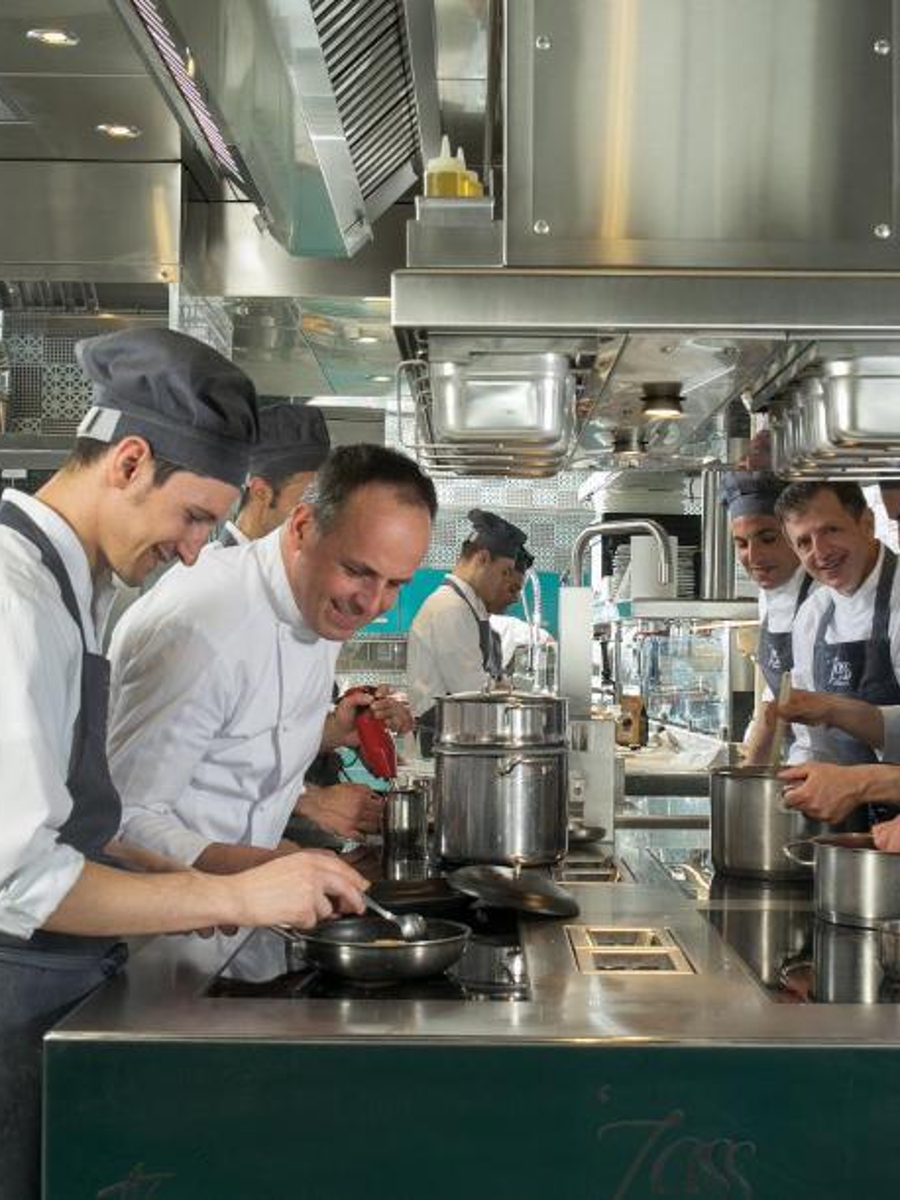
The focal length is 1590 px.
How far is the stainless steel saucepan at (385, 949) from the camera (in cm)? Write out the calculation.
Opposite edges: (280, 935), (468, 935)
Physical size ≈ 23.4 cm
Size in the image = 468 − 280 = 188 px
Depth = focal length × physical size / size in the image = 1590 × 23.4 / 188 = 197.9 cm
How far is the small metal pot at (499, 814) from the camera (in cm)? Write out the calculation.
Opposite edges: (432, 807), (568, 807)
Physical size ≈ 22.4 cm
Size in the image = 568 − 432 = 136 px
Depth = focal length × physical size / size in the image = 1590 × 22.4 / 136 = 261.9 cm
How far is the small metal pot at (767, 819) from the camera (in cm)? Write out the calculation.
Opposite edges: (709, 827), (837, 827)
Physical size ≈ 23.1 cm
Size in the image = 837 − 709 = 128 px
Depth = focal length × physical size / size in the image = 1590 × 23.1 / 128 = 286.9 cm
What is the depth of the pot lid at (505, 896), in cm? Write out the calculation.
Opposite edges: (447, 883), (577, 902)
Physical size ≈ 19.6 cm
Size in the image = √((577 − 447)² + (902 − 883)²) = 131 px
Depth = focal length × physical size / size in the image = 1590 × 19.6 / 131 = 237.9 cm
